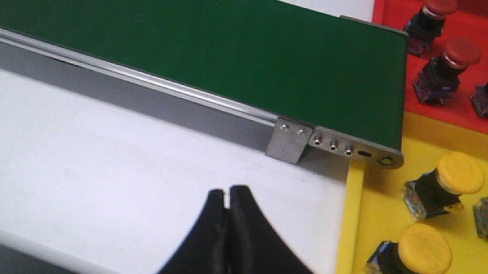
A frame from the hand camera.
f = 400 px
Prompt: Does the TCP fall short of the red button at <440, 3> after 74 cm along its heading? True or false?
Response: False

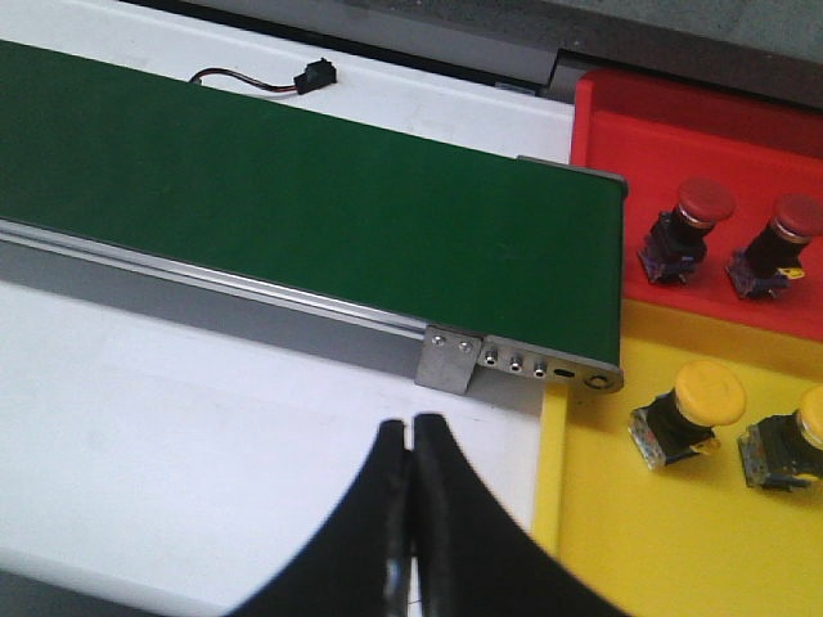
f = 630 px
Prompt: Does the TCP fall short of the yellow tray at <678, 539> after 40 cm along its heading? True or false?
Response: False

